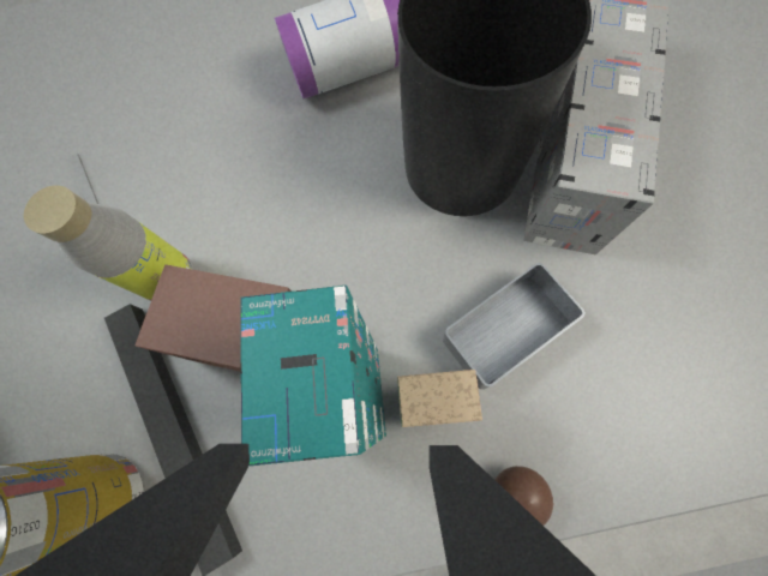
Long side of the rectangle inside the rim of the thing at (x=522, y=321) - 8.8 cm
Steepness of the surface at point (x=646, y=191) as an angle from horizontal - 0 degrees
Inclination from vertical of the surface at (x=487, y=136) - 0 degrees
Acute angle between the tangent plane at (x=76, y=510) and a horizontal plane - 90 degrees
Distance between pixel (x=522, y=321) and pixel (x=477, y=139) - 14.9 cm
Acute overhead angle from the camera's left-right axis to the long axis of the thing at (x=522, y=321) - 35 degrees
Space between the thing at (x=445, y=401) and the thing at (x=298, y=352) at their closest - 1.4 cm
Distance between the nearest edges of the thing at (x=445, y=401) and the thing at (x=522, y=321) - 1.2 cm
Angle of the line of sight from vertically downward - 17 degrees
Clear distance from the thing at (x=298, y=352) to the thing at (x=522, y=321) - 5.2 cm
